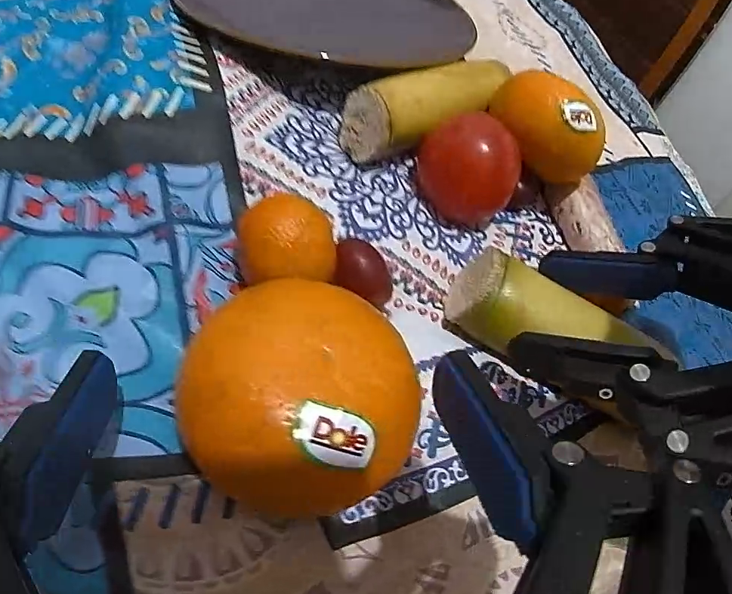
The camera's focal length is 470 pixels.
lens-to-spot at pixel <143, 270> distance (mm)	148
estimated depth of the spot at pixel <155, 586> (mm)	101
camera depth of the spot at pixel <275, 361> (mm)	103
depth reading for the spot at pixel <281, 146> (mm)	189
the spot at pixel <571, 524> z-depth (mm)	64
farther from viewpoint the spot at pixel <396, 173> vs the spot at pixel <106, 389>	spot at pixel <396, 173>
